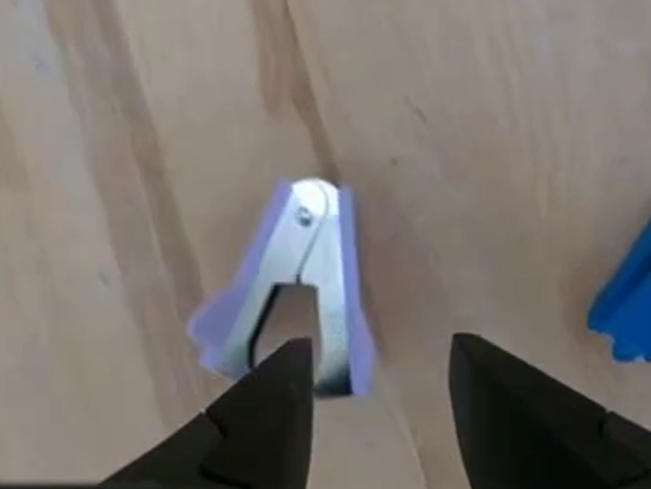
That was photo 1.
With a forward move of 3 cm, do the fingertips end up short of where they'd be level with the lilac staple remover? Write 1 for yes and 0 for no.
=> 1
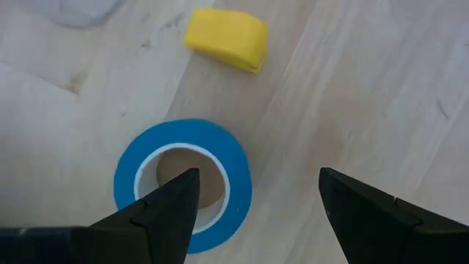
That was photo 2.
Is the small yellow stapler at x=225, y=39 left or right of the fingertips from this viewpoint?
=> left
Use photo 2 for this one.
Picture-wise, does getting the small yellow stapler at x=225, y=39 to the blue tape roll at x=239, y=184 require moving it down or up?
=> down
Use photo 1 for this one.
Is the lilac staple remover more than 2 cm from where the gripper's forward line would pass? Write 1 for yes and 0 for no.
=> 0
